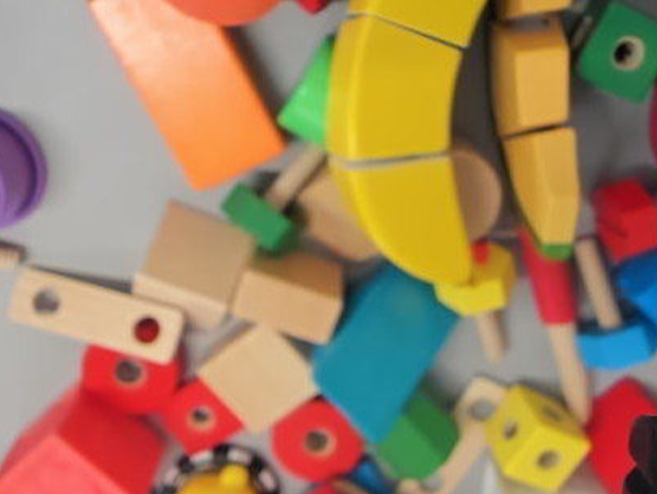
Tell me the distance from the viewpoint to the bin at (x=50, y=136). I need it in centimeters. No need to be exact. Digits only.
37
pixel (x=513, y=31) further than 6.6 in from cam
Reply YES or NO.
YES
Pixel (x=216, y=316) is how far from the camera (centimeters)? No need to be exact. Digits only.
38
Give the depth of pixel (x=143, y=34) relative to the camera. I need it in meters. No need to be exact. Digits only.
0.34
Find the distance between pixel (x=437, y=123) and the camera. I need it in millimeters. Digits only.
300
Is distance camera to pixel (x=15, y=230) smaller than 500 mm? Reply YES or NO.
YES
